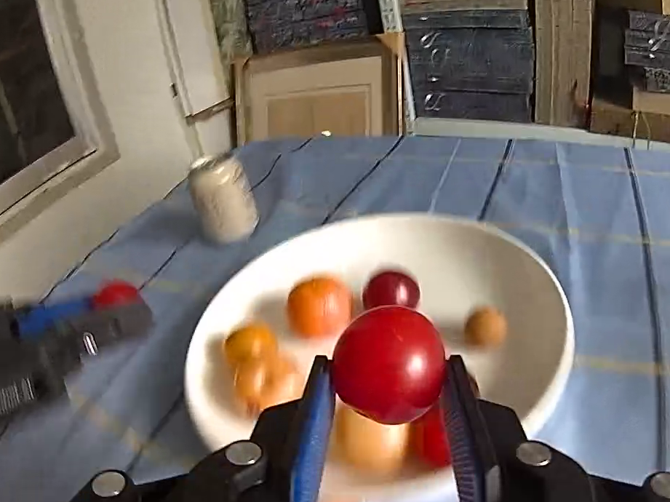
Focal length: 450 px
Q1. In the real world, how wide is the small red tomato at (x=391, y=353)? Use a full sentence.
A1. The small red tomato at (x=391, y=353) is roughly 2.8cm across.

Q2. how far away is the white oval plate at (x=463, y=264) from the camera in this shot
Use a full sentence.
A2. The depth of the white oval plate at (x=463, y=264) is 35.4cm.

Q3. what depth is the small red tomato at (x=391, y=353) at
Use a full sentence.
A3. Looking through the camera, the small red tomato at (x=391, y=353) is about 10.5cm away.

